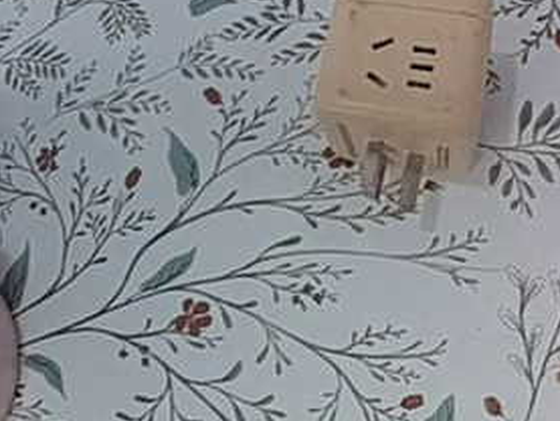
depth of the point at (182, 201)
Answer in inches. 11.5 in
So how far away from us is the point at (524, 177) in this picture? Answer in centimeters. 26.2 cm
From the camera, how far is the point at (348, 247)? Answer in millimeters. 272 mm
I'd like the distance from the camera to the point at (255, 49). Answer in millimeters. 301 mm
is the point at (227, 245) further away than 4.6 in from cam Yes
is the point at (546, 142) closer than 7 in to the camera No
